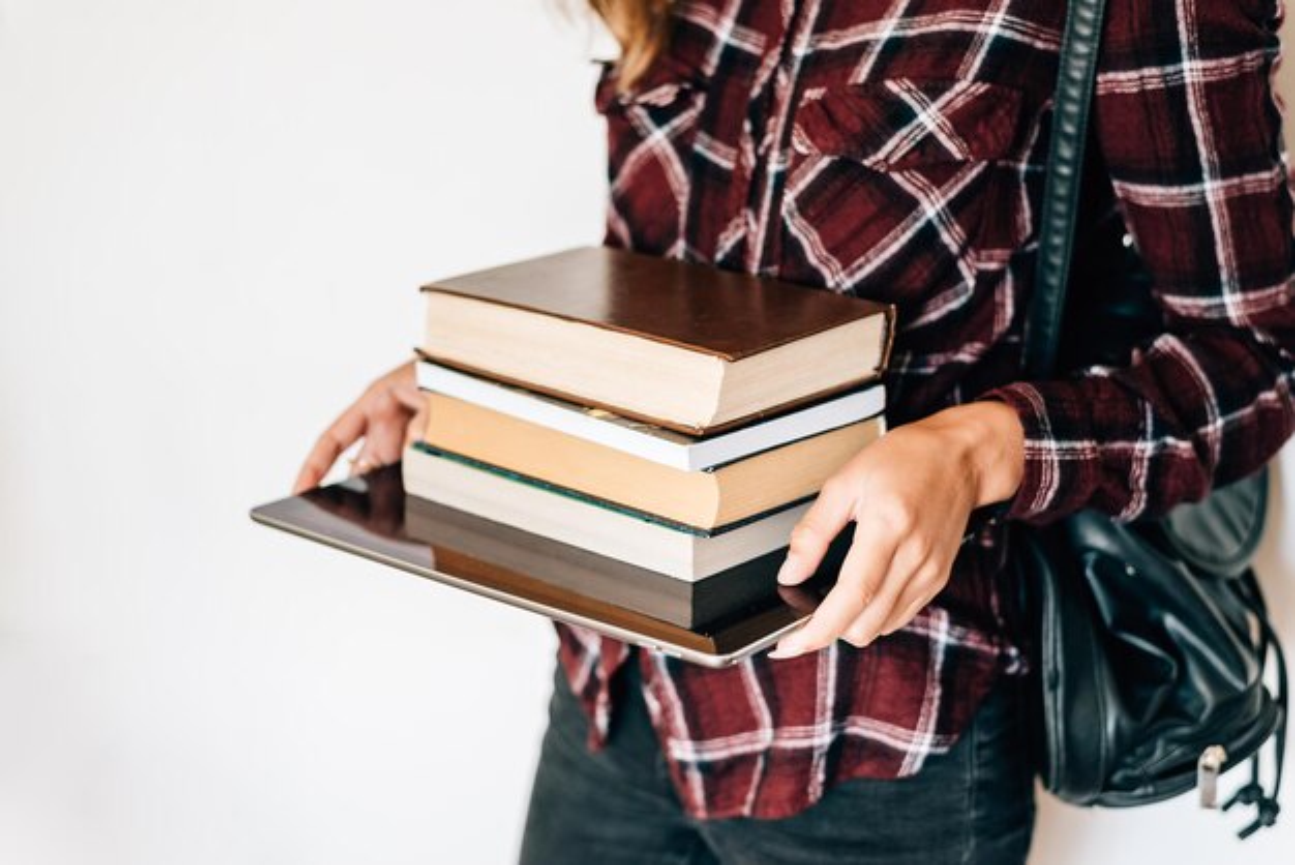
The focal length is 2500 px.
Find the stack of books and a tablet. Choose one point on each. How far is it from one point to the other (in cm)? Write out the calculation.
Stack of books: pixel (644, 406), depth: about 108.4 cm
Tablet: pixel (555, 572), depth: about 110.3 cm
Offset across the image: about 8.3 cm
Depth offset = 110.3 - 108.4 = 1.9 cm
Total distance = sqrt(offset across the image^2 + depth offset^2) = sqrt(8.3^2 + 1.9^2) = 8.5 cm
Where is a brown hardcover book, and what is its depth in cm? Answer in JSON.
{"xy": [654, 338], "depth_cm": 107.0}
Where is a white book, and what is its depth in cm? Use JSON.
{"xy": [654, 435], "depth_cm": 106.8}
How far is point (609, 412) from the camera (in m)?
1.09
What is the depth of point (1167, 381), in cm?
120.0
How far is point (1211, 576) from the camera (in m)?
1.35
